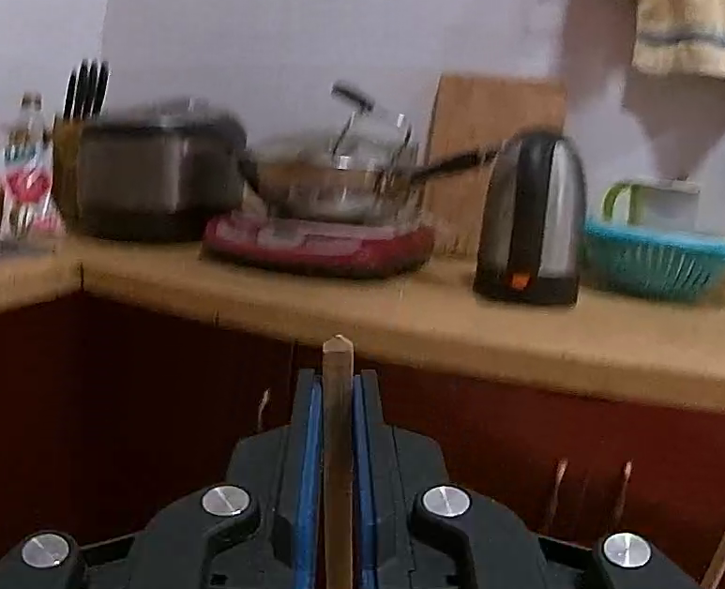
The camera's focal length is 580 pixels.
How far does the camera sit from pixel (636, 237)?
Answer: around 77.0 centimetres
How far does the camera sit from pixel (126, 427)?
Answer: around 80.3 centimetres
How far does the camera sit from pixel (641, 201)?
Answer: around 84.8 centimetres
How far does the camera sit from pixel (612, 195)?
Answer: around 85.1 centimetres
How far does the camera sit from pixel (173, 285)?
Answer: around 71.2 centimetres
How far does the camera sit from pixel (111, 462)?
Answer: around 83.5 centimetres
